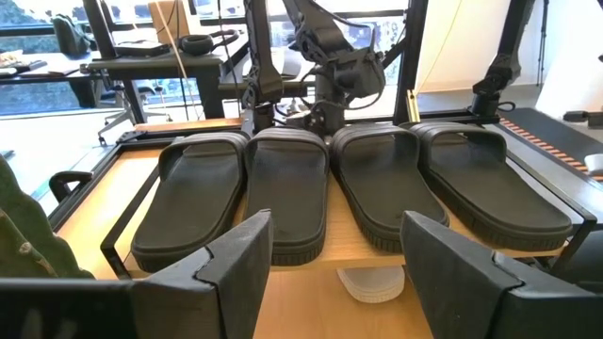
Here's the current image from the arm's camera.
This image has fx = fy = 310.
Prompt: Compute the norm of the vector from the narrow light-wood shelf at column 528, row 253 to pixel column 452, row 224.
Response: 2.4 in

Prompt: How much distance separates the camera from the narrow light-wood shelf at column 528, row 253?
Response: 10.0 in

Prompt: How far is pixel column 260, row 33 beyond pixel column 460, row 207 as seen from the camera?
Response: 14.7 in

